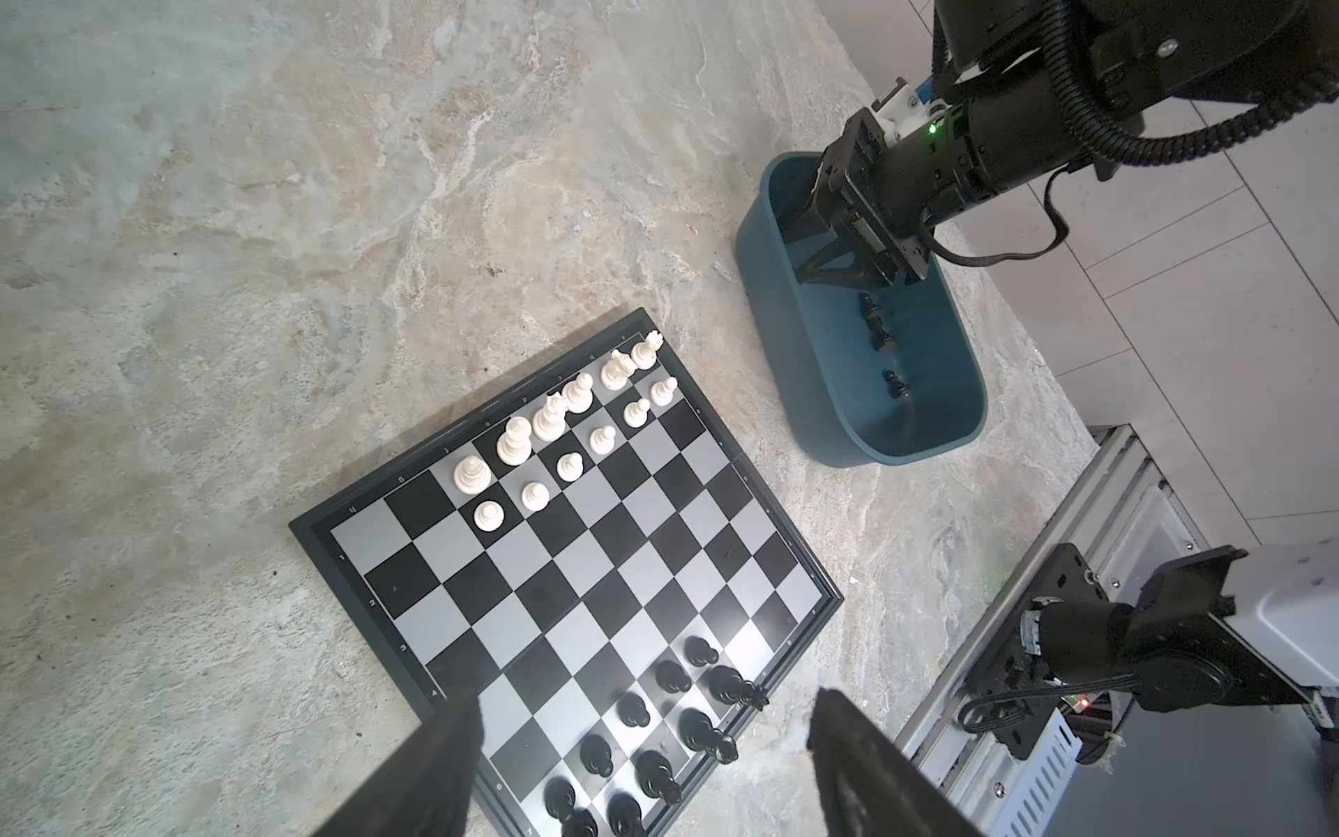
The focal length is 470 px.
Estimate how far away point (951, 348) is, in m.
0.404
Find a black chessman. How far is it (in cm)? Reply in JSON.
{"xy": [732, 690], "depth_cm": 29.1}
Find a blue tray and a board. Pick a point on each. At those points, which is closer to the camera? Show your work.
Blue tray: at (941, 405), depth ≈ 41.3 cm
Board: at (537, 614), depth ≈ 27.0 cm
Compare the depths: 27.0 < 41.3
Closer to the camera: board
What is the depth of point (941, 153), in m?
0.282
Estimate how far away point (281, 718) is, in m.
0.237
